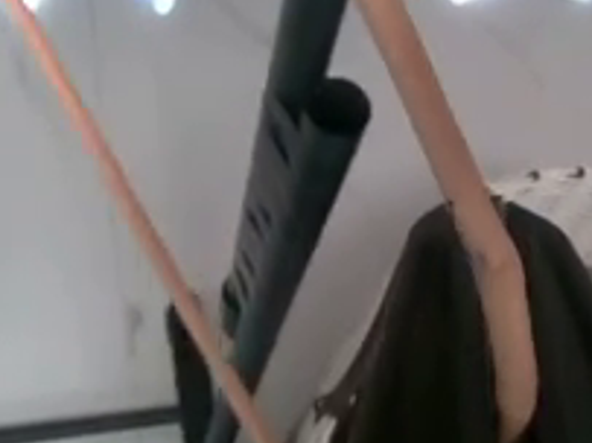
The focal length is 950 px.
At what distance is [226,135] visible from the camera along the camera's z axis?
116.4 cm

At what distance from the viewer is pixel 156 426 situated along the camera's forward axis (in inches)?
39.66

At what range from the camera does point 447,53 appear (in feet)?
4.149

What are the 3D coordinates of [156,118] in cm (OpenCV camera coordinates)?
(-16.3, -12.3, 116.0)

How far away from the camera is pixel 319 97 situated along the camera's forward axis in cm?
33.6

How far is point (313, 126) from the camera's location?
1.095 ft

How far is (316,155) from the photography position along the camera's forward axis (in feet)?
1.132

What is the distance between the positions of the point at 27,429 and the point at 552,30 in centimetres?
86.3

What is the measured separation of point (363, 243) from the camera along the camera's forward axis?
1135mm

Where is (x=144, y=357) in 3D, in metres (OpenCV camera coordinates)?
(-0.161, 0.147, 1.040)

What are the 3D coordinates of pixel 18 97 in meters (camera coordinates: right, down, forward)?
(-0.317, -0.143, 1.143)

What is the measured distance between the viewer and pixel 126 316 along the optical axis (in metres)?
1.056

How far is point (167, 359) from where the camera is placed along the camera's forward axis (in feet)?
3.415
